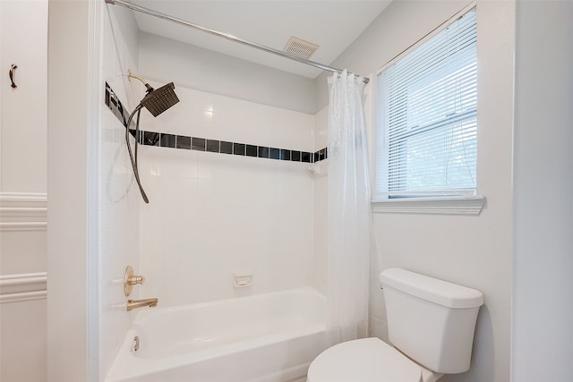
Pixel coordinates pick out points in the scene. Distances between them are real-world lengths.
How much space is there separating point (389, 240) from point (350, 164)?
1.71 ft

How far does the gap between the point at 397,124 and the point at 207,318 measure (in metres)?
1.94

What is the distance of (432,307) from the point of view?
925 millimetres

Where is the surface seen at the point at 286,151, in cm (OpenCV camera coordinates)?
(0, -37, 205)

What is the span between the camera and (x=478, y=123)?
936 mm

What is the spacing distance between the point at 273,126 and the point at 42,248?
168cm

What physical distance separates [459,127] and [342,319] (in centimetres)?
122

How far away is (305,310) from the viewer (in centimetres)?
196

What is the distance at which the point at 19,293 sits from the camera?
3.46ft

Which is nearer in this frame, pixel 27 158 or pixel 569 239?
pixel 569 239

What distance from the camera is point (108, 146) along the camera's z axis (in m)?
1.05

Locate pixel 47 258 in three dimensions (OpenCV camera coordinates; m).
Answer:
(-0.89, 0.25, 0.83)

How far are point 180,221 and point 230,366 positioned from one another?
1.02 meters

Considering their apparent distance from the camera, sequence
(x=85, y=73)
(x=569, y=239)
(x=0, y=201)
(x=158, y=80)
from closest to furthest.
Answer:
(x=569, y=239) → (x=85, y=73) → (x=0, y=201) → (x=158, y=80)

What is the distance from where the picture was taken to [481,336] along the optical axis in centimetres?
92

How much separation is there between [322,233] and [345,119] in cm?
100

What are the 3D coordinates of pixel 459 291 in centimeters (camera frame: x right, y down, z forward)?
(71, 41, 91)

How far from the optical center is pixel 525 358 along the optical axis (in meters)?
0.26

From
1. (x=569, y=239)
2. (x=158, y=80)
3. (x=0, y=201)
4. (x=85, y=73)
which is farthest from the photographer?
(x=158, y=80)

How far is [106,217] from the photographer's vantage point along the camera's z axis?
1.01 m

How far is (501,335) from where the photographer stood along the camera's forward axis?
2.82 feet

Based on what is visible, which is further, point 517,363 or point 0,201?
point 0,201

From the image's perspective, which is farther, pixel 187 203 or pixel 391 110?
pixel 187 203
